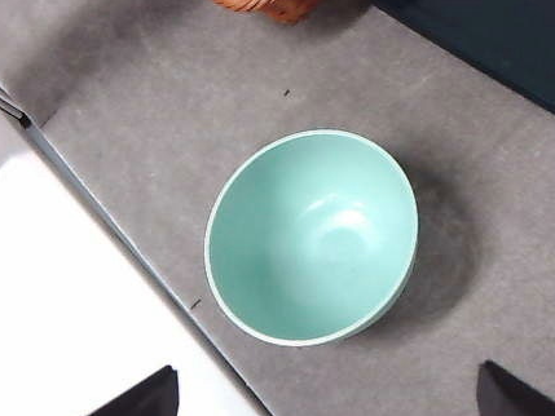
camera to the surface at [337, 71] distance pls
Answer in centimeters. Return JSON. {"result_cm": 40.0}
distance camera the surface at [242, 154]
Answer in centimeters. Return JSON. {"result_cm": 40.9}
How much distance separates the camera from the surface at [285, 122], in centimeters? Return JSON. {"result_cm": 40.4}
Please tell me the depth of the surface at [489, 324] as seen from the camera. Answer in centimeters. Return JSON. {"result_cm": 30.1}
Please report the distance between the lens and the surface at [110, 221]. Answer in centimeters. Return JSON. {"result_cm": 44.1}
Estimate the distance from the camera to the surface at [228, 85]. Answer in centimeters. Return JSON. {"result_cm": 43.4}
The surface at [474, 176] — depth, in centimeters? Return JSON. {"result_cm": 33.5}
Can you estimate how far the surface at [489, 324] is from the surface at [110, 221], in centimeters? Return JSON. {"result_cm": 27.8}
